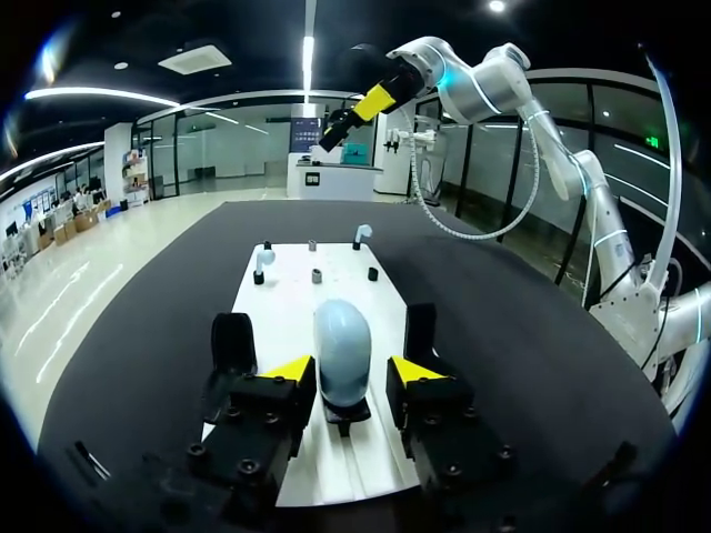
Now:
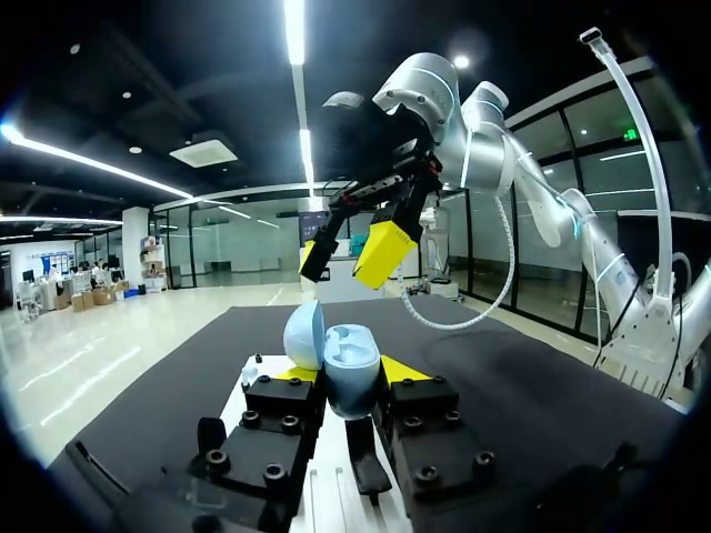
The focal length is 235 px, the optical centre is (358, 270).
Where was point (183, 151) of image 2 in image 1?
[173, 59]
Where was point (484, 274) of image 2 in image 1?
[472, 206]
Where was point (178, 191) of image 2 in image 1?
[164, 100]
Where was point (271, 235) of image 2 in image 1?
[259, 141]
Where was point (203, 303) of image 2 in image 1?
[186, 211]
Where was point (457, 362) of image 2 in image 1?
[474, 273]
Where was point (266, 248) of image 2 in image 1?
[253, 152]
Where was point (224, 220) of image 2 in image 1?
[211, 125]
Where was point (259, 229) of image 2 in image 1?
[247, 134]
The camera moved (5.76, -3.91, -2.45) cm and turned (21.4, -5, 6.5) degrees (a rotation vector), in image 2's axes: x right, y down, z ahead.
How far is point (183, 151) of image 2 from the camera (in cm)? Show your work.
Match in image 1: (173, 59)
Lens distortion: too large to triangulate
Estimated depth ≈ 242.8 cm
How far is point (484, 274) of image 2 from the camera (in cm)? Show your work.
Match in image 1: (472, 206)
Lens distortion: too large to triangulate
Estimated depth ≈ 297.4 cm
